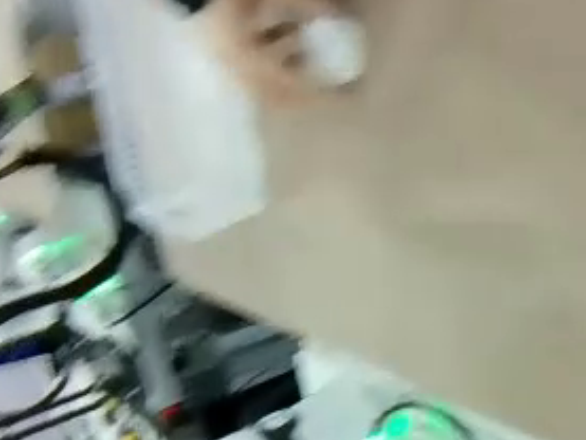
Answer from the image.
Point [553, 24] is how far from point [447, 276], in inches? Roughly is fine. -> Straight line: 8 inches.
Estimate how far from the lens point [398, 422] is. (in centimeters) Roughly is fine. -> 86 centimeters from the camera.
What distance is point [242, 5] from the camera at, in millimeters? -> It's roughly 510 millimeters from the lens.
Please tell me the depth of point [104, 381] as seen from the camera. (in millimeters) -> 2172 millimeters.
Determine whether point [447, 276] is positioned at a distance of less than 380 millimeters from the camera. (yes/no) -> No
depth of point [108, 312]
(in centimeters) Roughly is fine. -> Maybe 185 centimeters.
